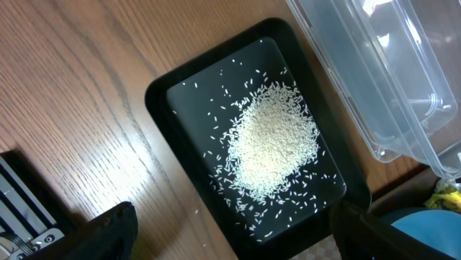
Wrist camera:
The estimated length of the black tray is 29.1 centimeters.
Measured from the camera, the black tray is 29.8 centimeters away.
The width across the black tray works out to 19.7 centimeters.
